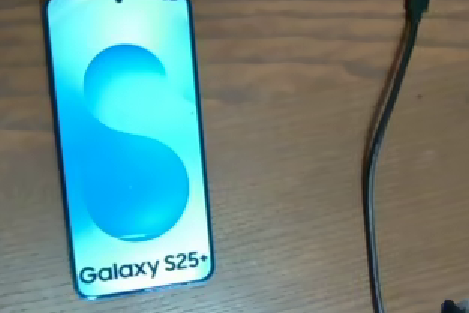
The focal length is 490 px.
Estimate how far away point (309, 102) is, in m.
0.28
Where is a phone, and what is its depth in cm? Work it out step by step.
Position in the image: (119, 32)
Edges: (57, 147), (201, 133)
Size in the image = sqrt((201 - 57)^2 + (147 - 133)^2) = 145 px
Physical size: about 7.4 cm
Distance from the camera = focal length * physical size / size in the image = 490 * 7.4 / 145 = 25.0 cm
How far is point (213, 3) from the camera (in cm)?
26.8
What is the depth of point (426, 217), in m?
0.31
